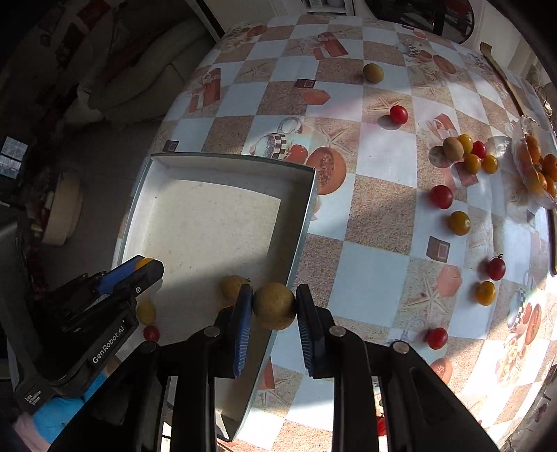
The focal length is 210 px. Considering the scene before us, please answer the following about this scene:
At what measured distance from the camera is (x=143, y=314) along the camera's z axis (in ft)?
0.682

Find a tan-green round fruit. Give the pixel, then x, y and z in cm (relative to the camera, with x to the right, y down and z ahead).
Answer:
[274,305], at (0.1, 3.5, 10.6)

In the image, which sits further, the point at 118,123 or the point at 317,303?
the point at 118,123

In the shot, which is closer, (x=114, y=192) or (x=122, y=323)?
(x=122, y=323)

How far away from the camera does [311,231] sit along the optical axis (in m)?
0.195

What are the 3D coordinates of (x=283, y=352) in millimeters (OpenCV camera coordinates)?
(10, 110, 184)

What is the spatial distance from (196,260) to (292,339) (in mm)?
129

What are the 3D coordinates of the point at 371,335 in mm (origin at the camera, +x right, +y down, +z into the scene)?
(88, 88, 163)

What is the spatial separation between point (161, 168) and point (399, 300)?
31.7 centimetres

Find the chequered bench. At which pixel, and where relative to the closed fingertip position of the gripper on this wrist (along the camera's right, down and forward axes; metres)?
(376, 264), offset (0.090, -0.013, 0.043)

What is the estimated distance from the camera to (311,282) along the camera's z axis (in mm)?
187

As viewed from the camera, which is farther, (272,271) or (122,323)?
(272,271)

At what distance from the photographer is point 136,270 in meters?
0.157

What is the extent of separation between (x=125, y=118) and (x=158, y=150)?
1.330 meters

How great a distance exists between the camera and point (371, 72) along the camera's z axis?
0.181 meters

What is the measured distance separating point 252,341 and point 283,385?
0.058 metres

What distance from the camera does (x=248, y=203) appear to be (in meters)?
0.215

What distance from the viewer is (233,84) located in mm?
260

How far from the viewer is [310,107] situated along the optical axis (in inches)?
8.49
